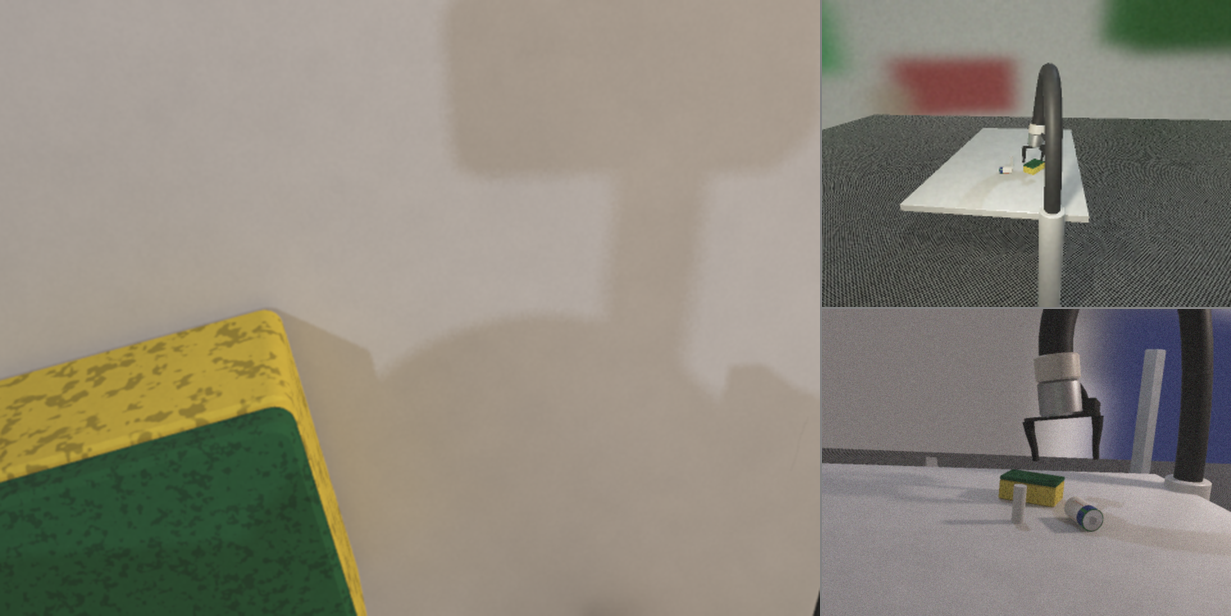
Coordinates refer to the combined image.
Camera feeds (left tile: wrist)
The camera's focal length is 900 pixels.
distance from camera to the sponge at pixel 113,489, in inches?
~4.5 in

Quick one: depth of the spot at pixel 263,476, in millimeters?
~119 mm

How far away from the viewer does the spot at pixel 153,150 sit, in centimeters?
~13.7 cm

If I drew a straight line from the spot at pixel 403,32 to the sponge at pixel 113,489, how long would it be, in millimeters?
~78 mm

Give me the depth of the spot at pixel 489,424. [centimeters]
~16.9 cm

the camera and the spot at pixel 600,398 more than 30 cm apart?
No

